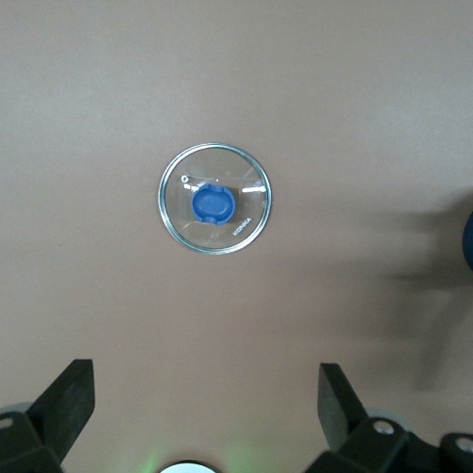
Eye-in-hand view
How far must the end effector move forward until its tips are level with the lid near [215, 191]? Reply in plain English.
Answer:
Along where the gripper points, the separation between its tips and the lid near [215, 191] is 377 mm.
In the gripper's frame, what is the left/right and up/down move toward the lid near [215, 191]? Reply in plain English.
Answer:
The alignment correction needed for the lid near [215, 191] in the gripper's frame is 12 mm to the left and 98 mm up.
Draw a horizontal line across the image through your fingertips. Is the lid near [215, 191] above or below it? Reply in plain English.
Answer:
The lid near [215, 191] appears above the fingertips in the image.
